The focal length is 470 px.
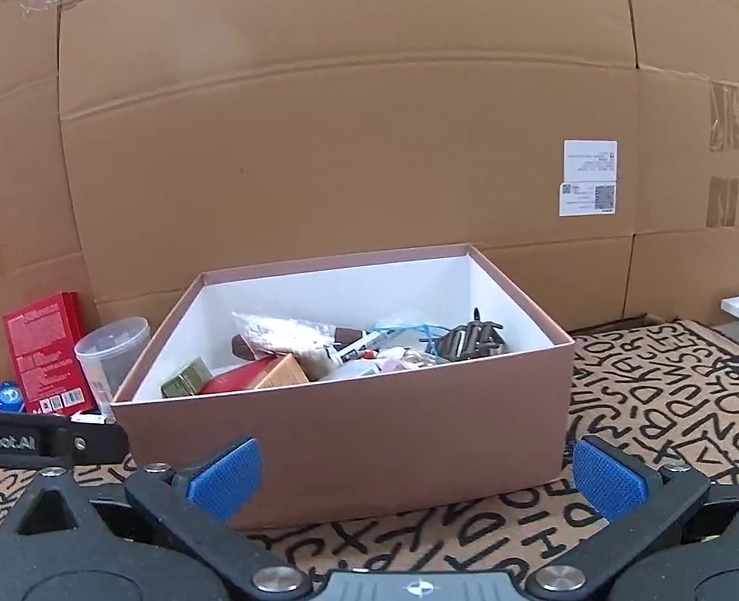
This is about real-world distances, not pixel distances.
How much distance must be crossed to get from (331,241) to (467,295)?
162 millimetres

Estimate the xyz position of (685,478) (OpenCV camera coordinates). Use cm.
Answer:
(5.9, 3.4, 7.2)

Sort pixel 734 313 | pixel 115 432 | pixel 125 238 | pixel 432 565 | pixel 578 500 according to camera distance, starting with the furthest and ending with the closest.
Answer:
pixel 734 313 → pixel 125 238 → pixel 578 500 → pixel 432 565 → pixel 115 432

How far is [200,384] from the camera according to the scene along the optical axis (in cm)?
38.6

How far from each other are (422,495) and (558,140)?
40.4 centimetres

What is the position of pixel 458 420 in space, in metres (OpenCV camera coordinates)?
(0.055, 0.075, 0.291)

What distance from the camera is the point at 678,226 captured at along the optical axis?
54.7 cm

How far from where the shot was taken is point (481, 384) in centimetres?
28.4

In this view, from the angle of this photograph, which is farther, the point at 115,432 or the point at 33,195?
the point at 33,195

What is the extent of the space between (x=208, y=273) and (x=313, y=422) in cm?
28.6

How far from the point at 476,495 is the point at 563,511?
0.064 meters

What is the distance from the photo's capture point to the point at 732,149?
0.515 metres

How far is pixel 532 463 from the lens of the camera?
1.025ft

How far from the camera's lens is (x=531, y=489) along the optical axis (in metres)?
0.319

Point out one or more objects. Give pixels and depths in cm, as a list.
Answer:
- brown open-topped box (382, 448): 29.2 cm
- wall (343, 100): 46.0 cm

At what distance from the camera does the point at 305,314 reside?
20.84 inches

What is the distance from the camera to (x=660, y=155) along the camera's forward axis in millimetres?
508

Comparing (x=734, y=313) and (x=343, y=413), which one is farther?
(x=734, y=313)
